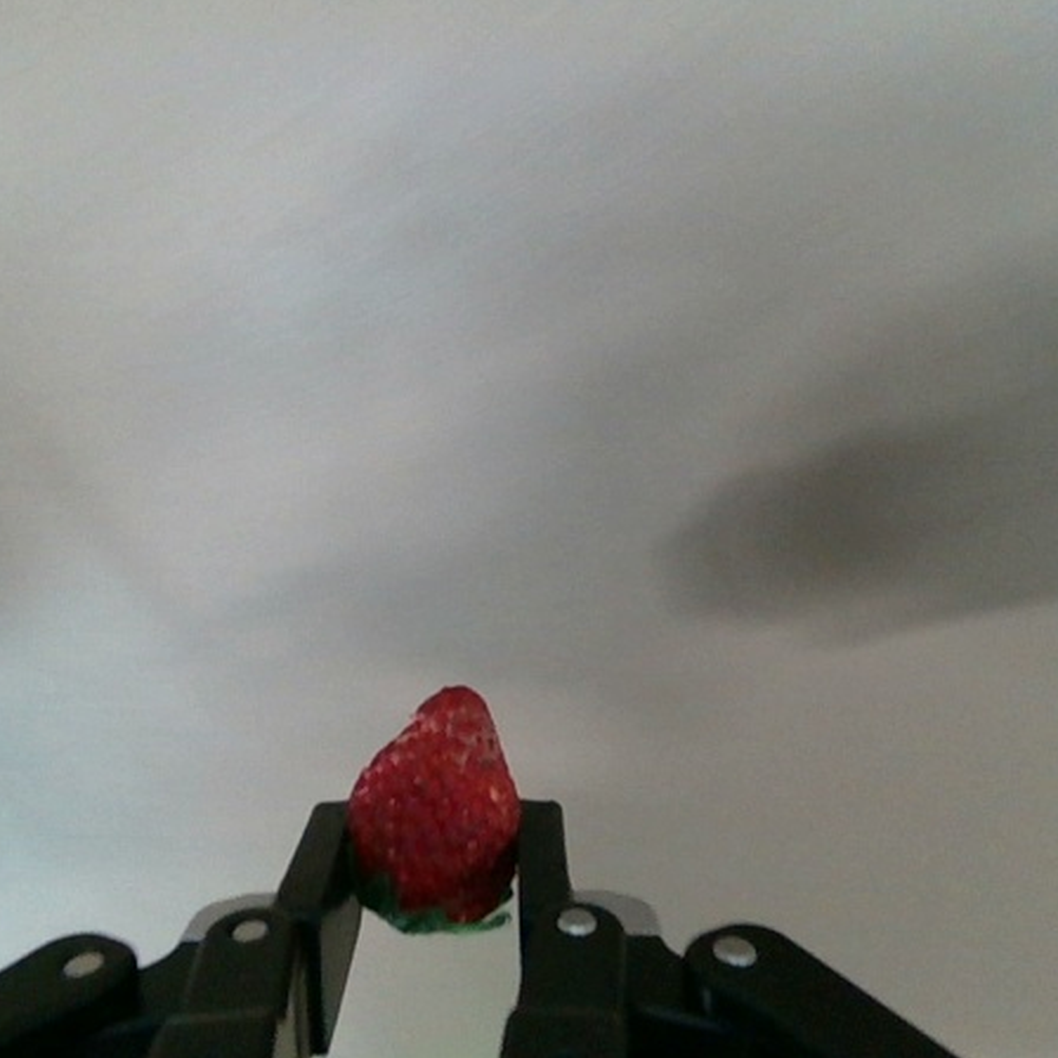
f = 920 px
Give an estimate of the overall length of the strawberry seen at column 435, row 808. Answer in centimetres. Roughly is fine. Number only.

4

